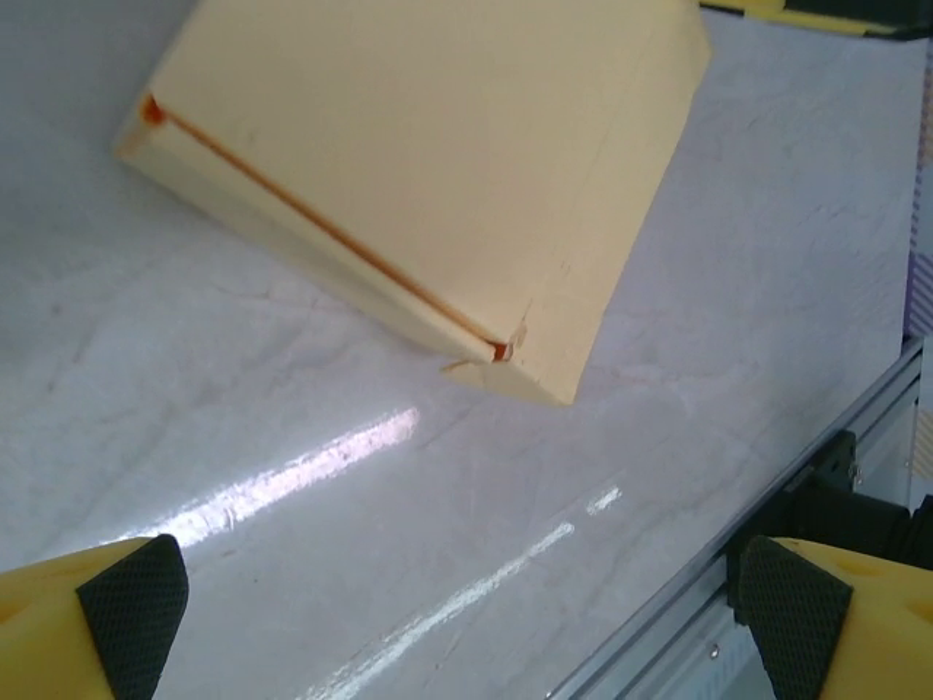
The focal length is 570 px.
Prompt: If the hand keeps moving straight where it points, how far until the fingertips are level with the box at x=424, y=146?
Response: Roughly 7.6 centimeters.

Prompt: how do i move the hand so it points straight at the box at x=424, y=146, left/right and up/down
Response: 0.9 centimeters left, 5.7 centimeters up.

